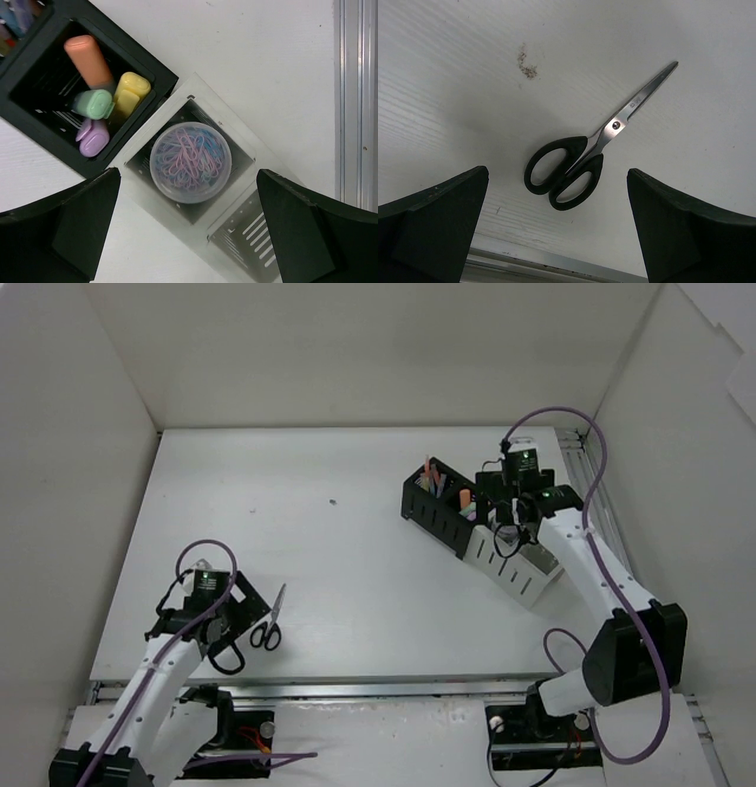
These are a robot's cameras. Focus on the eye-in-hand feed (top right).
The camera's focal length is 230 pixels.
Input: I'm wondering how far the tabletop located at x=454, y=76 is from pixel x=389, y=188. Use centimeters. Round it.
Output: 9
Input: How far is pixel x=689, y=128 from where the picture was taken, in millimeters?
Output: 218
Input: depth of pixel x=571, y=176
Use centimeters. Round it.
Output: 19
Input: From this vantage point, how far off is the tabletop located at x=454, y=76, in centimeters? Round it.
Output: 14
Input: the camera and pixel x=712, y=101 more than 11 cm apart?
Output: Yes.
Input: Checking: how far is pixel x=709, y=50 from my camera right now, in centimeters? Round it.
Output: 19
